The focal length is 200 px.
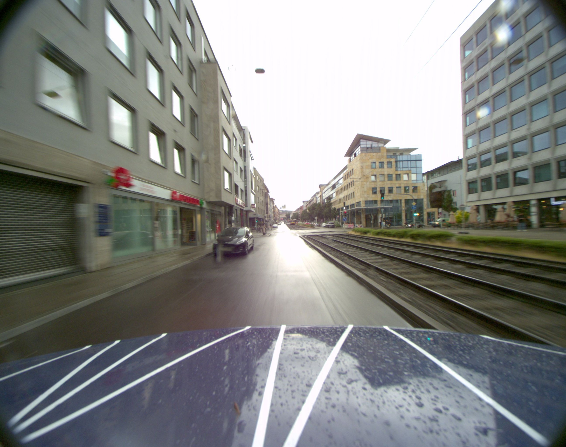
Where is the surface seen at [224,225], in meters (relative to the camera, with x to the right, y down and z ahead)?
(-6.12, -0.04, 20.46)

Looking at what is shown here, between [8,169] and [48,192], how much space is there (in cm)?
171

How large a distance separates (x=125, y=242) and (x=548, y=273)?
14543 mm

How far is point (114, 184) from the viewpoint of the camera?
266 inches

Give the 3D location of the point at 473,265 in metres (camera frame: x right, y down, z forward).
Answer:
(7.02, 1.48, 7.36)

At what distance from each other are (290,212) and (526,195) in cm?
5349

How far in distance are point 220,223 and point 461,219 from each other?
36.5 m

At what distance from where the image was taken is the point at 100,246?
6.62 m

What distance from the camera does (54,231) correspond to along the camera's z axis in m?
5.84

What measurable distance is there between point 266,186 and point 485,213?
60820 millimetres

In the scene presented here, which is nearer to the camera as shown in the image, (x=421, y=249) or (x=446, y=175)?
(x=421, y=249)

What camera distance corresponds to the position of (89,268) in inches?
244

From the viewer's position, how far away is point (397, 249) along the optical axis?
12307mm

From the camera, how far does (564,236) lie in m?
14.4

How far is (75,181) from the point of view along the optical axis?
593 centimetres

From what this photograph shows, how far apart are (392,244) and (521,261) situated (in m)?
6.87

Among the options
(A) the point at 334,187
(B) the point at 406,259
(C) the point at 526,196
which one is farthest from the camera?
(A) the point at 334,187

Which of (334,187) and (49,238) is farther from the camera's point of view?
(334,187)

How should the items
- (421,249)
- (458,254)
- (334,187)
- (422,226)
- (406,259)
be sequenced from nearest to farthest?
(406,259), (458,254), (421,249), (422,226), (334,187)

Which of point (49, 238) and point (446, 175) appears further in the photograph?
point (446, 175)

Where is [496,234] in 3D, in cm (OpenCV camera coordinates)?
(1916, 78, 1790)

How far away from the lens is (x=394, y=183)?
5111 cm

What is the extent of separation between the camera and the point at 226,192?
17.2 meters
